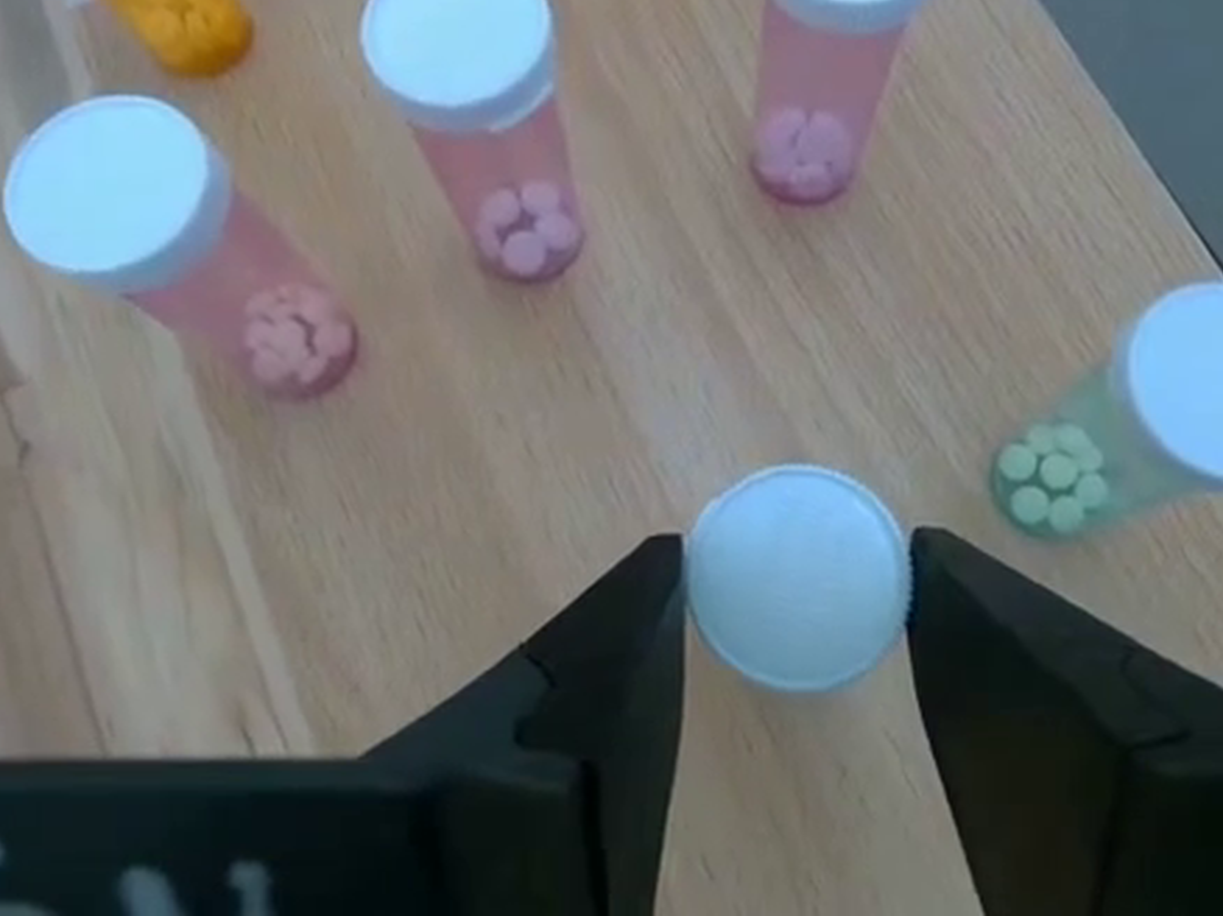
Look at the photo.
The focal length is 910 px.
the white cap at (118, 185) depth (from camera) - 11.7 centimeters
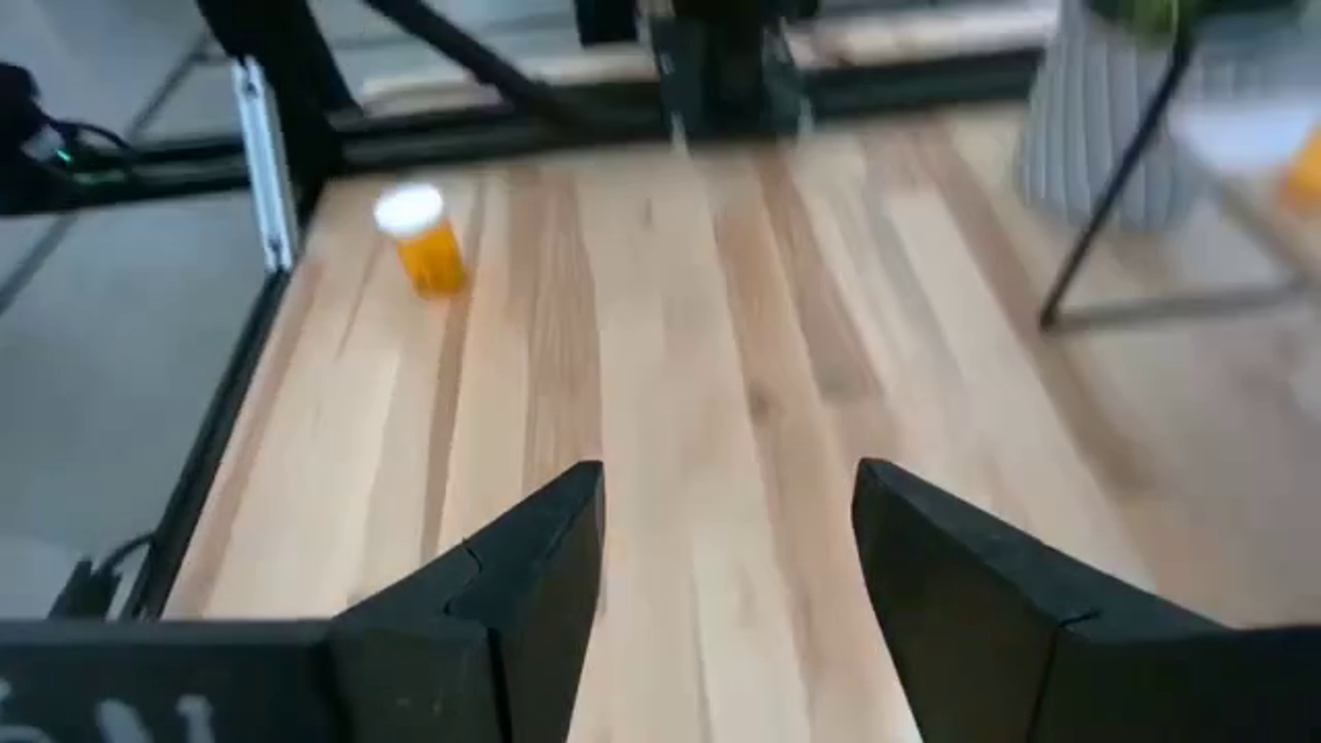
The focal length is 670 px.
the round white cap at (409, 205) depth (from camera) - 44.7 centimeters
